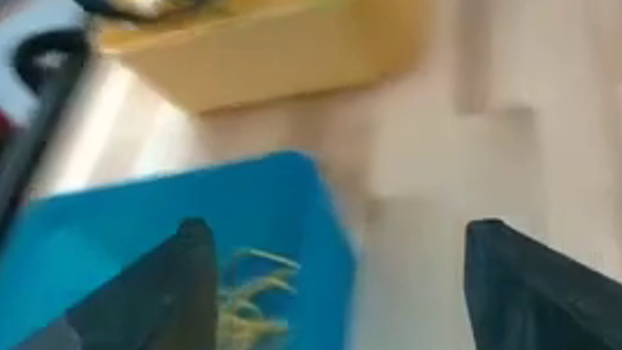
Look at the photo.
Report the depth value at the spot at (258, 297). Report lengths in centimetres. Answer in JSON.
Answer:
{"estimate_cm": 39.0}
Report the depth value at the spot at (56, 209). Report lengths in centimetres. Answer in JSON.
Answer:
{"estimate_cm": 41.6}
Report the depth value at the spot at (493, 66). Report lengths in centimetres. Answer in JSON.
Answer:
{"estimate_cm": 41.9}
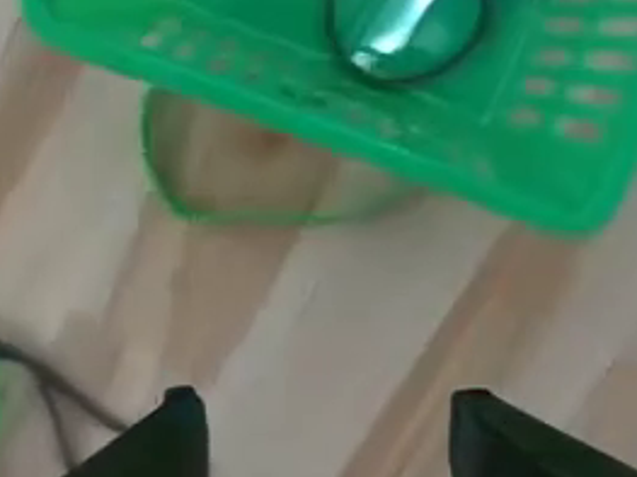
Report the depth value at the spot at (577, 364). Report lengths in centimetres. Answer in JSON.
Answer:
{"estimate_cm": 22.2}
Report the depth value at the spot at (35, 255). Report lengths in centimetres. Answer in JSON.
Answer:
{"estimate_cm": 20.3}
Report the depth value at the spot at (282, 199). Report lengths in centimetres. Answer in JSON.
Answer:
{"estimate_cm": 20.4}
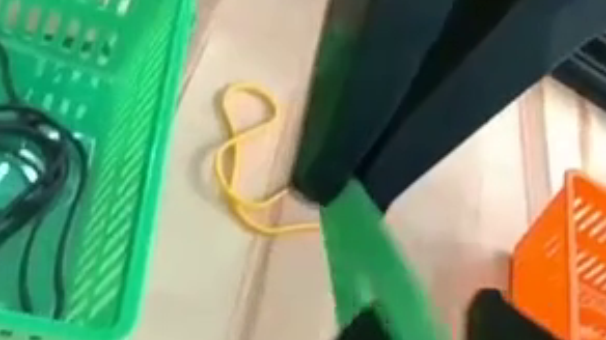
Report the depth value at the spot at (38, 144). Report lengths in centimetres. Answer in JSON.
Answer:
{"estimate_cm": 25.6}
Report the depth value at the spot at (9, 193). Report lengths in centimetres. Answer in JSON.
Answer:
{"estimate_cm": 24.3}
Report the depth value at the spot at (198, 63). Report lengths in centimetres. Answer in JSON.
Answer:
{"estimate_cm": 32.4}
